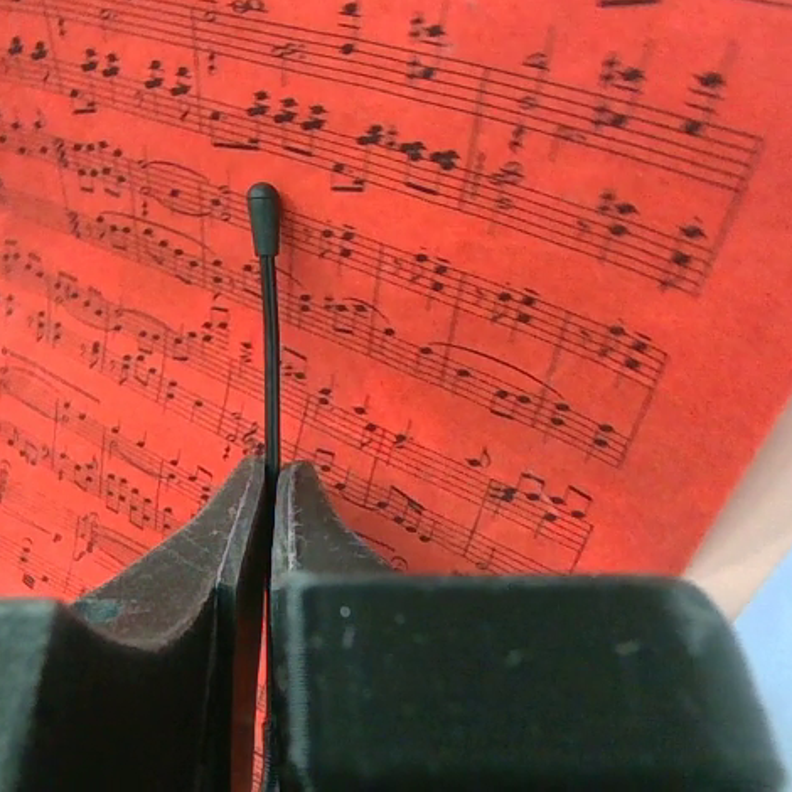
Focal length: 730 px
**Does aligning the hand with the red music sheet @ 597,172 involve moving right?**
yes

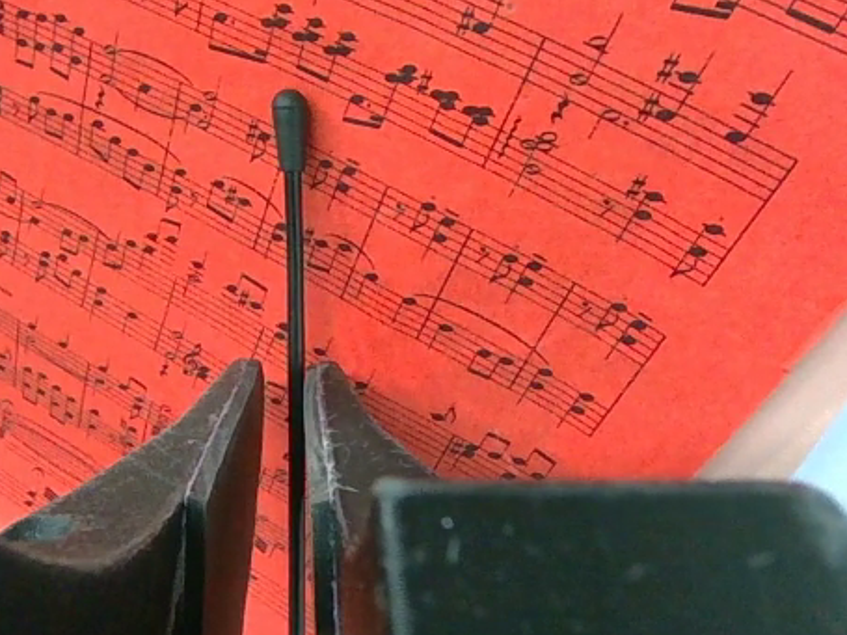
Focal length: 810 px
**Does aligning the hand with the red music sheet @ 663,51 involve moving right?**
yes

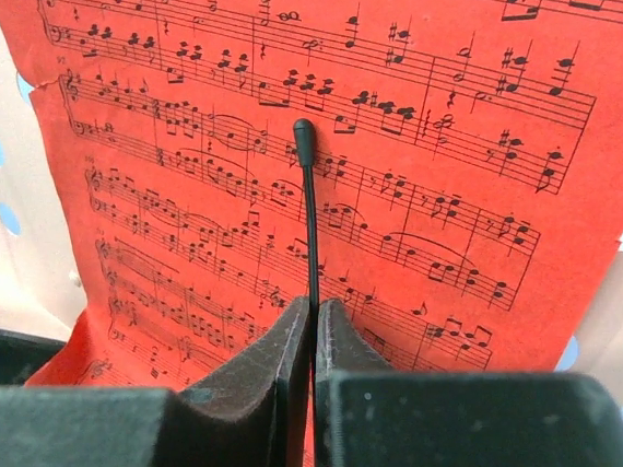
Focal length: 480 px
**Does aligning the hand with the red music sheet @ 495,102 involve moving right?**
yes

